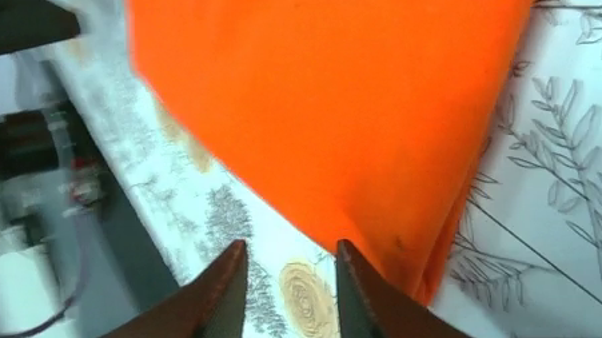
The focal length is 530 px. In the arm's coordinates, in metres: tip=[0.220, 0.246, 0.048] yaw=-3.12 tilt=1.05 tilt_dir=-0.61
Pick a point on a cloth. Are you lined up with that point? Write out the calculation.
Cloth: pixel (335, 44)
Spot straight below the gripper: (368, 226)
Error right in the image ≈ -0.017 m
Error up in the image ≈ 0.054 m
Image right, in the arm's axes = (cos(yaw), sin(yaw)) = (cos(-3.12), sin(-3.12)) = (-1.000, -0.022)
Image up, in the arm's axes = (-sin(yaw), cos(yaw)) = (0.022, -1.000)
Move = error right × image right + error up × image up = -0.017 × (-1.000, -0.022) + 0.054 × (0.022, -1.000) = (0.018, -0.054) m
New position = tip + move = (0.220, 0.246) + (0.018, -0.054) = (0.238, 0.192) m
Length of the move = √(0.018² + (-0.054)²) = 0.057 m
Lined up (within 0.02 m)? 0.057 ≥ 0.02, so no
